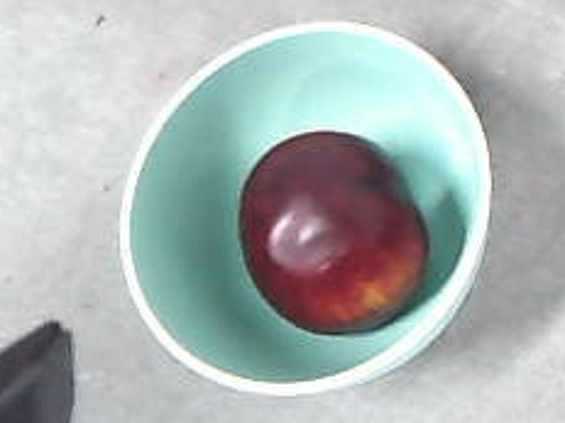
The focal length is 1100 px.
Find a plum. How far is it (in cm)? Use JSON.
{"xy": [328, 228], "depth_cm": 33.4}
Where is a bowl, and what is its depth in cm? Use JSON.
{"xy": [196, 165], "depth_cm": 39.2}
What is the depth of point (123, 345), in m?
0.397
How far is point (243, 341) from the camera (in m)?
0.362
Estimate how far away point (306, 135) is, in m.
0.357
